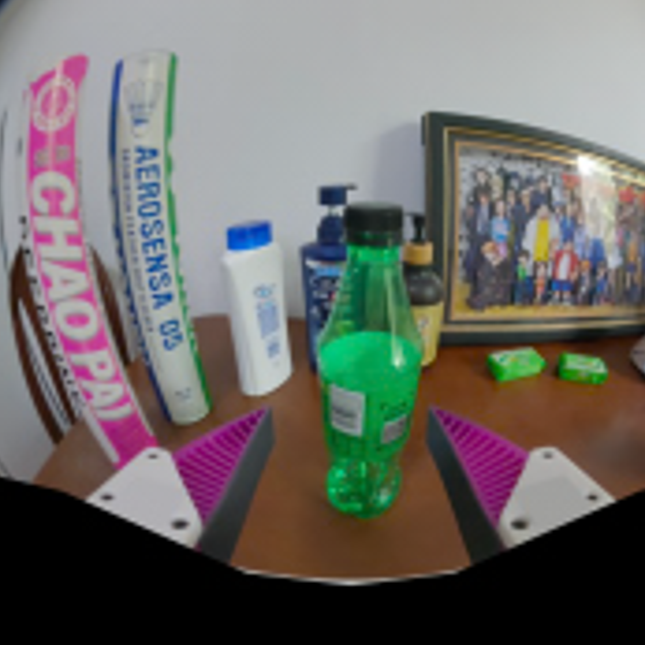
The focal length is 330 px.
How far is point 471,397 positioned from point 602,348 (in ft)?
1.02

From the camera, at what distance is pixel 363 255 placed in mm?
157

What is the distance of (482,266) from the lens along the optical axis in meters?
0.44

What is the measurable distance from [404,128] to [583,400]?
484mm

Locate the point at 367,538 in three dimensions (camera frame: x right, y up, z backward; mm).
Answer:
(32, -184, -227)

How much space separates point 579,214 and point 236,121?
1.950 feet

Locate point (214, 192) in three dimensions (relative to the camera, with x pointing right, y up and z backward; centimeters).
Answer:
(-18.8, 21.5, -50.0)

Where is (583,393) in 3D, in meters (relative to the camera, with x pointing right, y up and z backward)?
(0.359, -0.112, -0.338)

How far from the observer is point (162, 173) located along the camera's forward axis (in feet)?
0.79

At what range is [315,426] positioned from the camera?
0.36 meters

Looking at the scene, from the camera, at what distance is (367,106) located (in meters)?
0.42

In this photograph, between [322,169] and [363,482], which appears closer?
[363,482]

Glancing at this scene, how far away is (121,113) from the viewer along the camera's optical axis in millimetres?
193

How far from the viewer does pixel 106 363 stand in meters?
0.24

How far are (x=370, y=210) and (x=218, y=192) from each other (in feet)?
1.43

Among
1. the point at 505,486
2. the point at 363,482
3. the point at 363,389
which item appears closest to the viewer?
the point at 505,486

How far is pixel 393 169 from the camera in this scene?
1.508 feet

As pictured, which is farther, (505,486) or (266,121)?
(266,121)

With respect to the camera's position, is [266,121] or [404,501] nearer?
[404,501]

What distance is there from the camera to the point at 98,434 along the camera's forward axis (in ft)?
0.81

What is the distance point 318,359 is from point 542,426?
0.30 m

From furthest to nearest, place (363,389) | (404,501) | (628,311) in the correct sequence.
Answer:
(628,311) → (404,501) → (363,389)

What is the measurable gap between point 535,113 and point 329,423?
0.57 m
